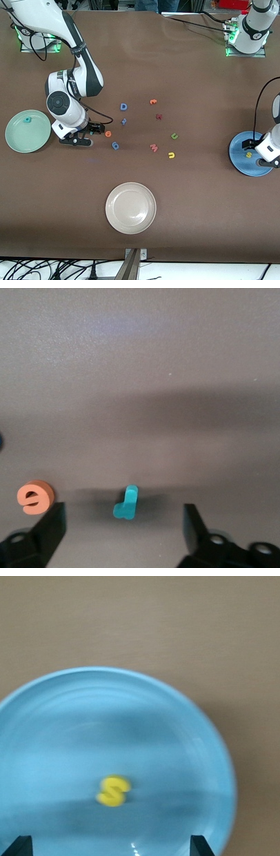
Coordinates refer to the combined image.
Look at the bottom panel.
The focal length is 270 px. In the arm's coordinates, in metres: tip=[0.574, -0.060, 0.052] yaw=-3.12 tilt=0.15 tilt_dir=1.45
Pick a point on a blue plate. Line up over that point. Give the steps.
Blue plate: at (43, 751)
Spot straight below the gripper: (117, 805)
Error right in the picture: about -0.055 m
Error up in the picture: about 0.044 m
Picture right, in the arm's axes = (cos(yaw), sin(yaw)) = (cos(-3.12), sin(-3.12)) = (-1.000, -0.022)
Picture up, in the arm's axes = (-sin(yaw), cos(yaw)) = (0.022, -1.000)
Move = error right * picture right + error up * picture up = -0.055 * (-1.000, -0.022) + 0.044 * (0.022, -1.000) = (0.056, -0.043) m
Goal = tip + move = (0.574, -0.060) + (0.056, -0.043) = (0.630, -0.103) m
Length of the move = sqrt(0.056^2 + (-0.043)^2) = 0.071 m
Lined up to begin with (within 0.02 m)? 0.071 >= 0.02, so no
